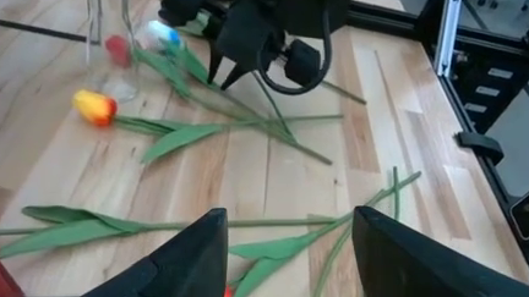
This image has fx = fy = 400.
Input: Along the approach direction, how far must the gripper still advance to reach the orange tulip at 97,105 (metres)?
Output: 0.305 metres
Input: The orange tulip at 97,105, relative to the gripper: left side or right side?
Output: left
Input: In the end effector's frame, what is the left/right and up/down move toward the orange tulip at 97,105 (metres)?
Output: left by 0.178 metres, down by 0.035 metres
